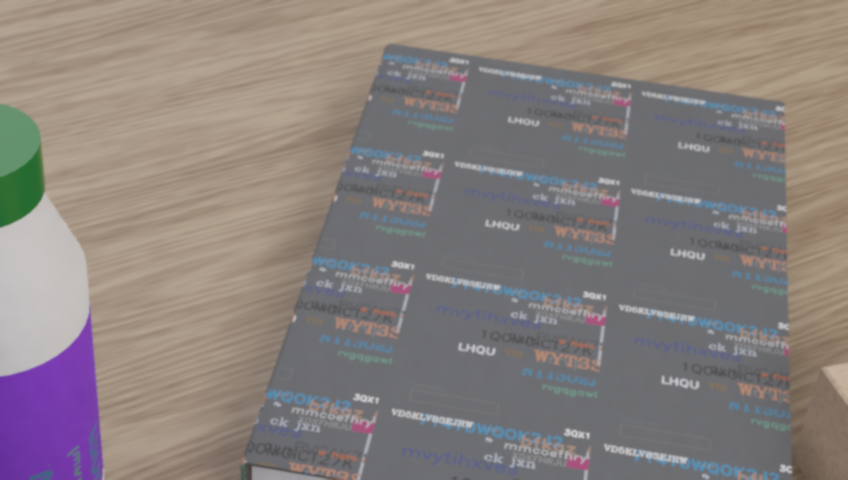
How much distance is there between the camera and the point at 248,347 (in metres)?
0.47

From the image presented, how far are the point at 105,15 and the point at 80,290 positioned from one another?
264 millimetres

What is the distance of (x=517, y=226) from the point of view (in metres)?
0.50

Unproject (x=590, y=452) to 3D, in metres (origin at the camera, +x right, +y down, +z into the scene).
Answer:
(0.044, 0.056, 0.424)

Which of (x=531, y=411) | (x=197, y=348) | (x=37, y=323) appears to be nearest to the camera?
(x=37, y=323)

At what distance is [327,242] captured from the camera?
0.48m

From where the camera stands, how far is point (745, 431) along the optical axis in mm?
434

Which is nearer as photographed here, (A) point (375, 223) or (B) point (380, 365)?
(B) point (380, 365)

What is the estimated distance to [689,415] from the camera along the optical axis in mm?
438

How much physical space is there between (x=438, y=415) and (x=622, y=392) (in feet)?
0.17

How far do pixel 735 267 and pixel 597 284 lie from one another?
0.04 meters

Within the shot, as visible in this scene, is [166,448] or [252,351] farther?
[252,351]

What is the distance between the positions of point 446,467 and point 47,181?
185 mm

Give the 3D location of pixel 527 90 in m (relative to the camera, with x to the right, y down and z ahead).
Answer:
(0.036, -0.052, 0.555)

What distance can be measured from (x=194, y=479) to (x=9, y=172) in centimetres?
12.6

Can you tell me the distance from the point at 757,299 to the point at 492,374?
8.8 centimetres

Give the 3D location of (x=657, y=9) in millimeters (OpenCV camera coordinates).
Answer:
(92, -91, 637)

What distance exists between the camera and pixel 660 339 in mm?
461

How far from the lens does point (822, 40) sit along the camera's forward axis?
62.7cm

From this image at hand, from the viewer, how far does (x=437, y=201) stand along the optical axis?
50.3 cm

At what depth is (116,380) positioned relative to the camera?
45.7cm

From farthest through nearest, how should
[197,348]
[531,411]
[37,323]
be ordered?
[197,348], [531,411], [37,323]
